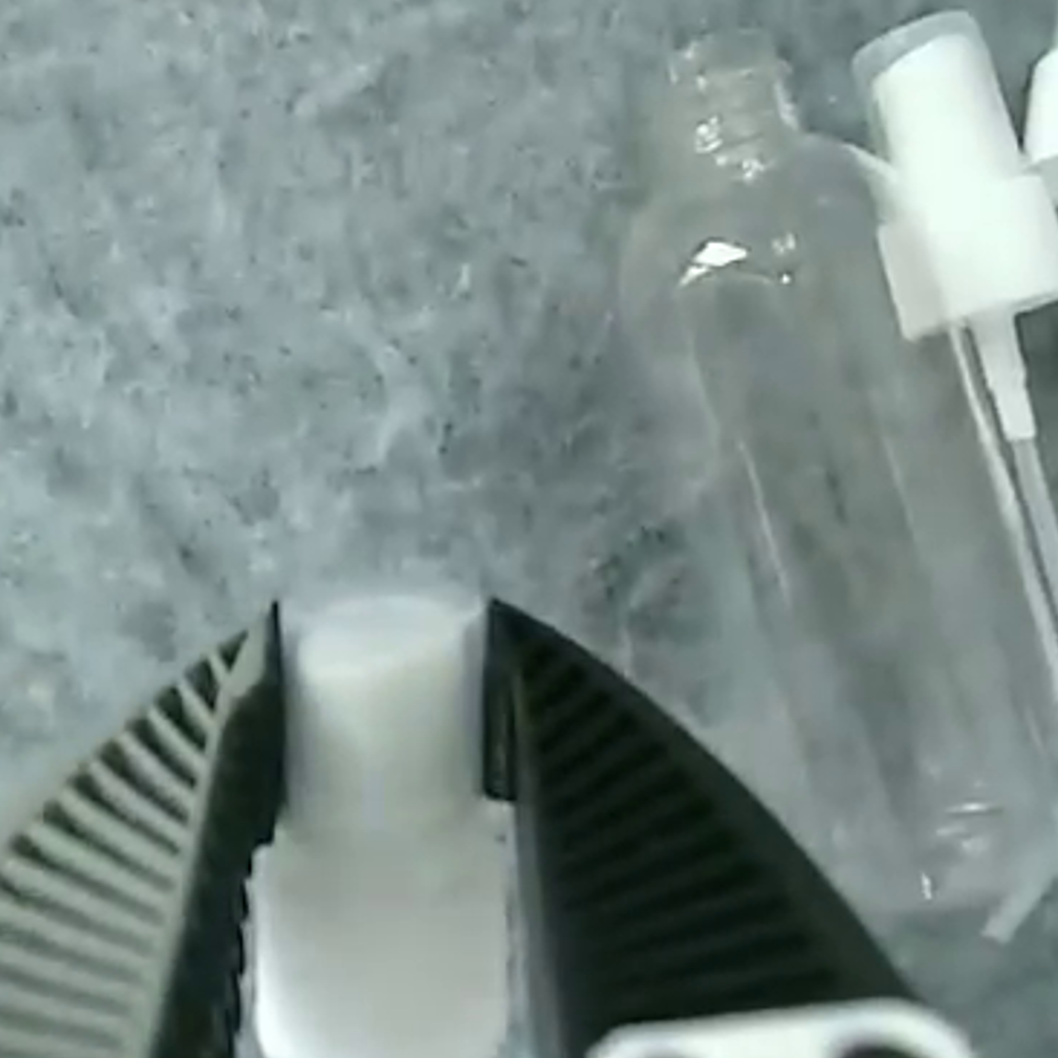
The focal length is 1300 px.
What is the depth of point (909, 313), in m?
0.191
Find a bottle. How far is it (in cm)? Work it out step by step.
Position in the image: (880, 703)
Edges: (669, 510), (982, 440)
Size in pixels = sqrt((982 - 669)^2 + (510 - 440)^2) = 321 px
Actual size: about 4.7 cm
Depth = focal length * actual size / size in pixels = 1300 * 4.7 / 321 = 19.0 cm
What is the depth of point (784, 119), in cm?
20.1
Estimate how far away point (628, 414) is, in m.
0.205
